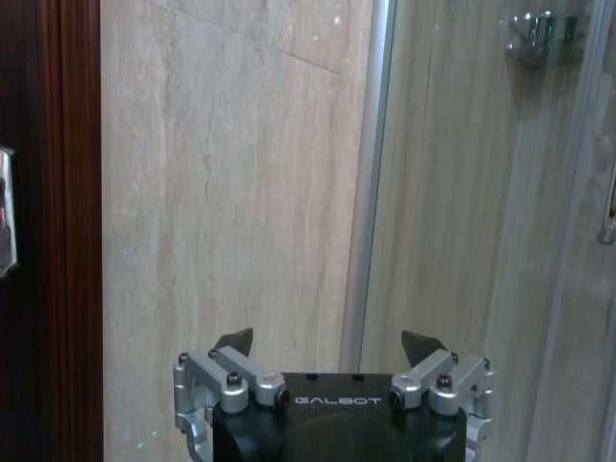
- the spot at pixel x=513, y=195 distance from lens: 51 cm
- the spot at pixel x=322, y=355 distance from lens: 73 cm
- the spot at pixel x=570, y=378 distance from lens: 46 cm
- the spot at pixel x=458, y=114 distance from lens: 58 cm
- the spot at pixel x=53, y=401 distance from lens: 44 cm
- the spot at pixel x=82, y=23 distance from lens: 40 cm
